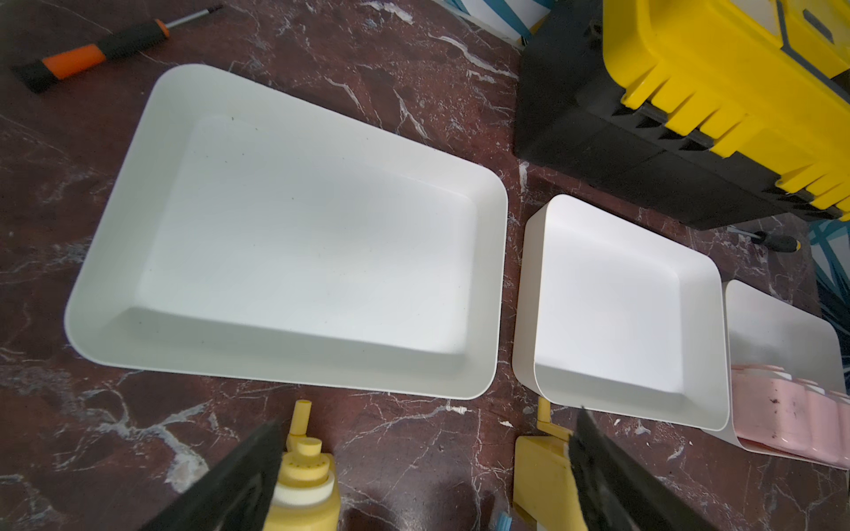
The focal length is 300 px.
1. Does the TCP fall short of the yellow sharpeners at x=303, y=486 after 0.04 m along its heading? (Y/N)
N
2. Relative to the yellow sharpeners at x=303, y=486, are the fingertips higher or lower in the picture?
higher
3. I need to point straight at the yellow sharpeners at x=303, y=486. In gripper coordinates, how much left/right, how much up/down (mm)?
62 mm to the left and 76 mm down
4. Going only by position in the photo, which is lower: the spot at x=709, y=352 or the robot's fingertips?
the robot's fingertips
